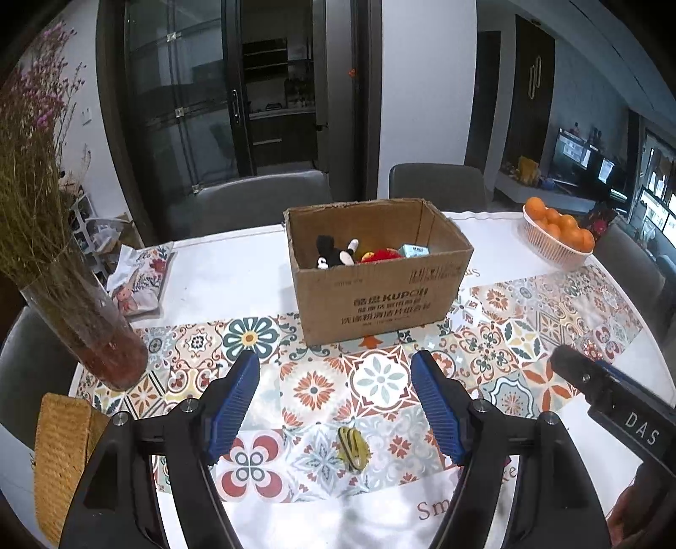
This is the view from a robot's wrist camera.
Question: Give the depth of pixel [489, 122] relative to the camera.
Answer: Depth: 2082 mm.

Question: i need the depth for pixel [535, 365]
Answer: I'd estimate 325 mm.

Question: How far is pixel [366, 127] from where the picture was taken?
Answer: It's 1207 mm away.

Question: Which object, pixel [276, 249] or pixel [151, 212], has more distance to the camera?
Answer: That's pixel [151, 212].

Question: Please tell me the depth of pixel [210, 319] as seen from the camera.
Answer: About 414 mm from the camera.

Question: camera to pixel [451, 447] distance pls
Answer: It's about 68 mm away.

